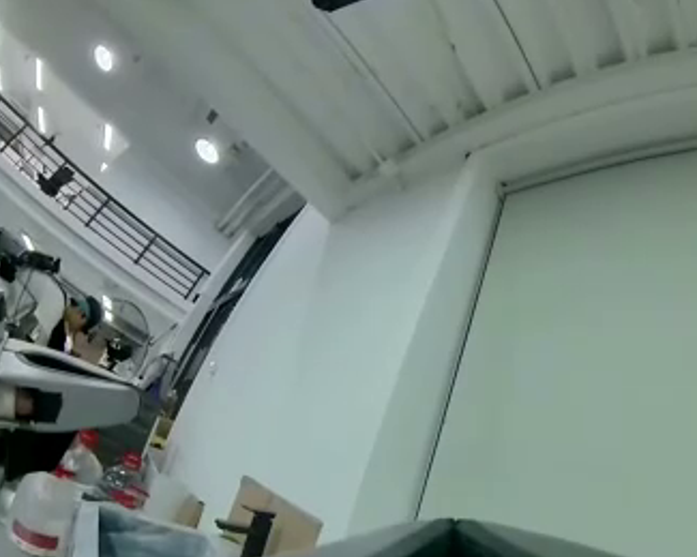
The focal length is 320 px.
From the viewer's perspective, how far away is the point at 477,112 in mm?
1610

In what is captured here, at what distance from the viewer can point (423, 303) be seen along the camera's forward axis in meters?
0.996

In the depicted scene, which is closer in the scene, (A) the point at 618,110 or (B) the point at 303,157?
(A) the point at 618,110

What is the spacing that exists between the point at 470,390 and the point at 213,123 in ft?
23.291

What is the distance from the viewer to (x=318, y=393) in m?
1.161

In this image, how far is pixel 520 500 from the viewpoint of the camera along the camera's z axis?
55.2 centimetres

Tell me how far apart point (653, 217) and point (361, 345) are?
1.107m

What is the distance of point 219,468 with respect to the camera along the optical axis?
1.438 meters

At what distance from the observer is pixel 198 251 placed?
7228 millimetres

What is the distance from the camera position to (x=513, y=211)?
1.341 meters

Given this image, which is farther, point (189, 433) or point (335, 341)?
point (189, 433)

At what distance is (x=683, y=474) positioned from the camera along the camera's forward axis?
0.321 meters

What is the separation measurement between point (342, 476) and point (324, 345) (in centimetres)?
63.1

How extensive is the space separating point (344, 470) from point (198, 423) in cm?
170.5

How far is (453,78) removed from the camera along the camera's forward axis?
154.4 centimetres

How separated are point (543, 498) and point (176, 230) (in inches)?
308.35

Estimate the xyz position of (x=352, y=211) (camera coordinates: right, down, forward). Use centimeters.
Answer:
(2.3, -47.0, 234.4)

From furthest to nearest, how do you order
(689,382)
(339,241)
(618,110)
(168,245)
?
(168,245) → (339,241) → (618,110) → (689,382)

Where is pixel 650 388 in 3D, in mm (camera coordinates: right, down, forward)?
(670, 220, 484)

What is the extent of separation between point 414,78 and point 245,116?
102.5cm

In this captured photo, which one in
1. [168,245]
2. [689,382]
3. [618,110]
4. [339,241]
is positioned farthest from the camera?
[168,245]

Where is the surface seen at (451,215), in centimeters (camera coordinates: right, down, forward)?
(39.1, -26.0, 124.8)

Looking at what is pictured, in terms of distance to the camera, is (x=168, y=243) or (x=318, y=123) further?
(x=168, y=243)
